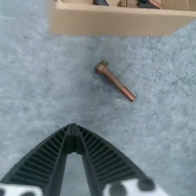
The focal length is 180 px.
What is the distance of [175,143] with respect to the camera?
297mm

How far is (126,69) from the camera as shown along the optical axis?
0.920 feet

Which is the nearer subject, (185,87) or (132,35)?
(132,35)

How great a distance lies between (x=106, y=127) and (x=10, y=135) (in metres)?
0.127

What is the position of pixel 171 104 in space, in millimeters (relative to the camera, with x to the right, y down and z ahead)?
(116, 10, 300)

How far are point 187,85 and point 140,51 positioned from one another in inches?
3.87

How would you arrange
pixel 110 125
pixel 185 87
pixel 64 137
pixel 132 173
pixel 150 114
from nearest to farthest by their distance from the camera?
1. pixel 132 173
2. pixel 64 137
3. pixel 110 125
4. pixel 150 114
5. pixel 185 87

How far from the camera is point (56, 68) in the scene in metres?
0.248

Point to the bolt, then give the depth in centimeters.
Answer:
[115,81], 26.2 centimeters

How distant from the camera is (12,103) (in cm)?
22.6

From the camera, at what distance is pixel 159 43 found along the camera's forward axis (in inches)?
11.89

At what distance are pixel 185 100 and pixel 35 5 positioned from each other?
0.876ft

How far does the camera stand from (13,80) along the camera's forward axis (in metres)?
0.229

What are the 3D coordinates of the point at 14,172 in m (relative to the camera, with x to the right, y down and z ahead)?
(-0.038, 0.034, 0.083)

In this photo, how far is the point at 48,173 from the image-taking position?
0.086 m

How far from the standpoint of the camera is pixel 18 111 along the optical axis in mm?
228

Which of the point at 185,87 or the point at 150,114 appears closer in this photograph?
the point at 150,114

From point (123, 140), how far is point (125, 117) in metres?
0.033
